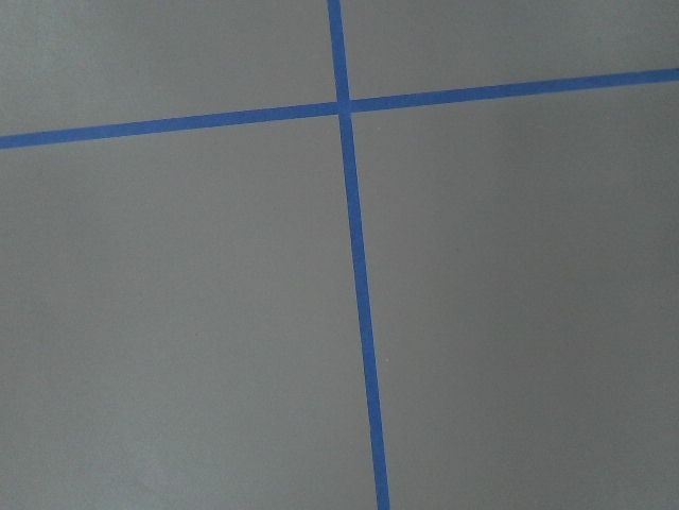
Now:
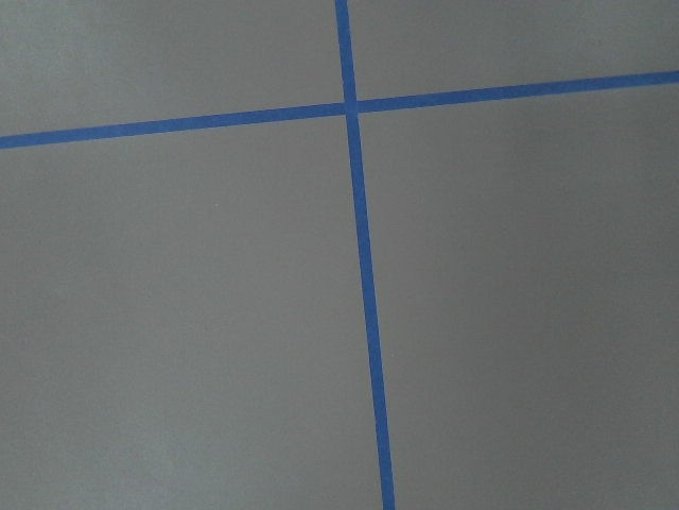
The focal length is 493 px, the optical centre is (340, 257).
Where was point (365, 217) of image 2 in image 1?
[359, 219]
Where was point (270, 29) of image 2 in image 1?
[260, 26]
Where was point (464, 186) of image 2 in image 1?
[459, 187]
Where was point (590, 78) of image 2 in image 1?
[588, 76]
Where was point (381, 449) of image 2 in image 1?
[376, 455]
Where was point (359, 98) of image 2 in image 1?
[351, 97]
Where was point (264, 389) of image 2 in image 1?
[257, 395]
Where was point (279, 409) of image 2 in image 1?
[272, 415]
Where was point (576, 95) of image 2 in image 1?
[574, 93]
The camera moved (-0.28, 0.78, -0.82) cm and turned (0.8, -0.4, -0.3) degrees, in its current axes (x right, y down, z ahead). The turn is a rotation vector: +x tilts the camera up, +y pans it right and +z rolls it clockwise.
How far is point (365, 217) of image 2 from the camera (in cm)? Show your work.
Match in image 1: (359, 219)
Lens distortion: small
Without the rotation = (359, 219) rotated by (-0.8, 0.4, 0.3) degrees = (363, 226)
Disparity in y = 226 - 217 = 9 px, too small to triangulate
Depth by eye ~ 39.9 cm
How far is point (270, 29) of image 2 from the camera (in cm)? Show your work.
Match in image 1: (260, 26)
Lens distortion: small
Without the rotation = (260, 26) rotated by (-0.8, 0.4, 0.3) degrees = (265, 34)
Disparity in x = 265 - 270 = -5 px, too small to triangulate
Depth by eye ~ 39.8 cm
